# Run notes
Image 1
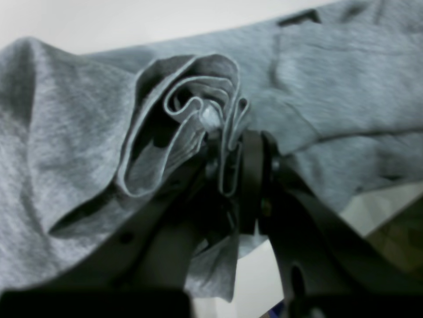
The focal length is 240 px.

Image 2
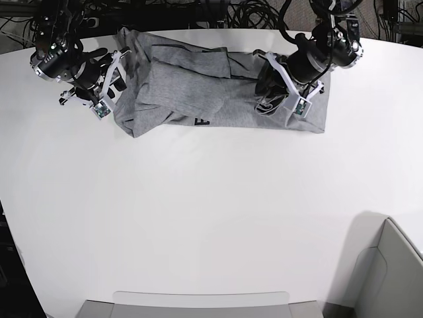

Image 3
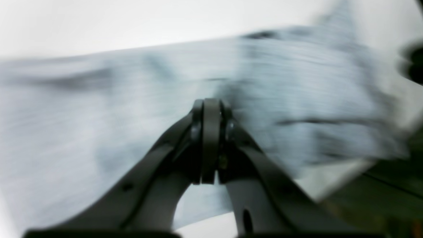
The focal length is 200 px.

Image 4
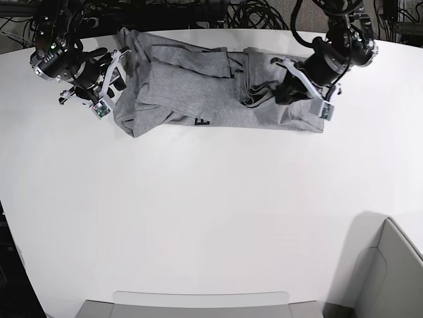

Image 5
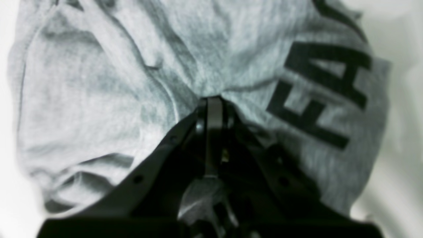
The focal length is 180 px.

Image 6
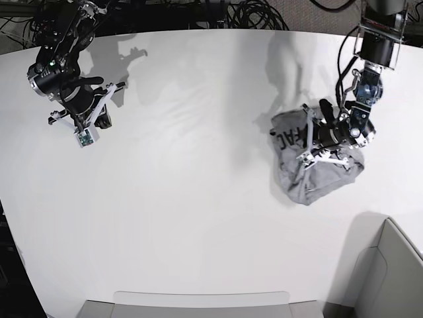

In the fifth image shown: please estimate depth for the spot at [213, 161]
3.8 inches.
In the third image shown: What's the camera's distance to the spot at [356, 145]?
9.2 inches.
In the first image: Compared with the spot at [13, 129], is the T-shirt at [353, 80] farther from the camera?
Yes.
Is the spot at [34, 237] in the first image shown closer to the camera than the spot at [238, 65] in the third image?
Yes.
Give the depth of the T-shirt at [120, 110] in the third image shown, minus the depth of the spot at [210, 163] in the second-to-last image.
2.8 inches.
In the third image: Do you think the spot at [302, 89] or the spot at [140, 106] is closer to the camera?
The spot at [140, 106].
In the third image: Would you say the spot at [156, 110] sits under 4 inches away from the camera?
No.
